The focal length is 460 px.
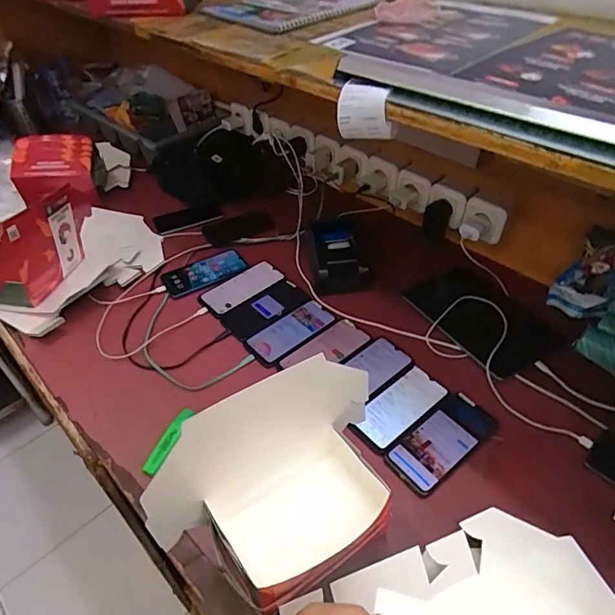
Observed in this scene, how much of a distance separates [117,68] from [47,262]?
3.057ft

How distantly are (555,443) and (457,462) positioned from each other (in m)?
0.15

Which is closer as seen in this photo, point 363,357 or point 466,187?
point 363,357

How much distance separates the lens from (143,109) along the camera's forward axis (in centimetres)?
127.9

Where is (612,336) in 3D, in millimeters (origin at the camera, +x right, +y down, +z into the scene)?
(502, 48, 759)

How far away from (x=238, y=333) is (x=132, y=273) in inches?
11.53

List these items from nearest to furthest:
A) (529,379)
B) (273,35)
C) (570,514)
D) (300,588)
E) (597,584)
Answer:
1. (300,588)
2. (597,584)
3. (570,514)
4. (273,35)
5. (529,379)

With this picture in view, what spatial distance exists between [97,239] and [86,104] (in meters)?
0.61

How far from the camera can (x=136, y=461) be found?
2.137 feet

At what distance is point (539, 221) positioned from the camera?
82.2 centimetres

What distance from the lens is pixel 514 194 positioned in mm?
822

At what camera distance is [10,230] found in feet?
2.54

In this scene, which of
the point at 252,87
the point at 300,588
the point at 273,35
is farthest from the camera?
the point at 252,87

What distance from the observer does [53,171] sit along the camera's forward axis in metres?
1.10

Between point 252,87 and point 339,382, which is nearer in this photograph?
point 339,382

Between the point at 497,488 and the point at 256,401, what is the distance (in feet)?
1.19

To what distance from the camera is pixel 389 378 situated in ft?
2.46

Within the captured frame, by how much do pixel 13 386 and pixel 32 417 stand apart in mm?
145

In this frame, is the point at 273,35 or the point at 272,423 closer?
the point at 272,423

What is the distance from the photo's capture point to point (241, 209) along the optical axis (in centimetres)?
111.4

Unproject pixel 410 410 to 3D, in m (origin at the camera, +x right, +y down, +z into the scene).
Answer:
(0.157, 0.157, 0.702)

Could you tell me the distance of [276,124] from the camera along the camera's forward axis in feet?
3.72

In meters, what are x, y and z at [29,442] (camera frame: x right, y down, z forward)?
(-0.960, 0.467, 1.590)
